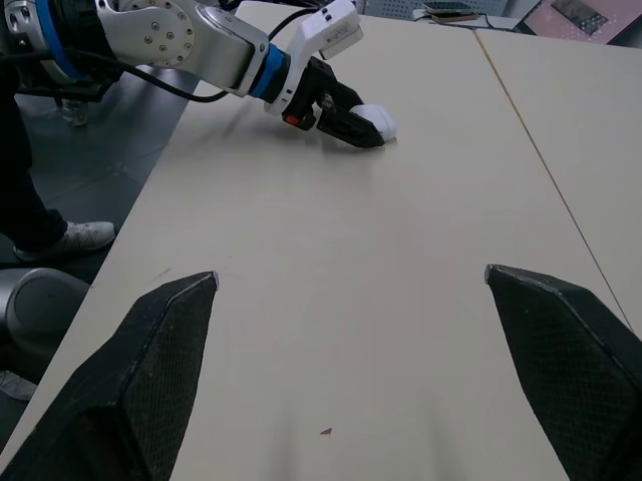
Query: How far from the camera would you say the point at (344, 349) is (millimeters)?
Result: 256 mm
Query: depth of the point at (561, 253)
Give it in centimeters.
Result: 33.5 cm
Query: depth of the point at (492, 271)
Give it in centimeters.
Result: 10.2 cm
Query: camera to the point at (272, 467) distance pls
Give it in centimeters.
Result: 20.8 cm
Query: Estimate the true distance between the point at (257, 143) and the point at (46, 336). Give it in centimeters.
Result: 28.5 cm
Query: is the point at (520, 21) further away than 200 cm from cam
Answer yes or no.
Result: no
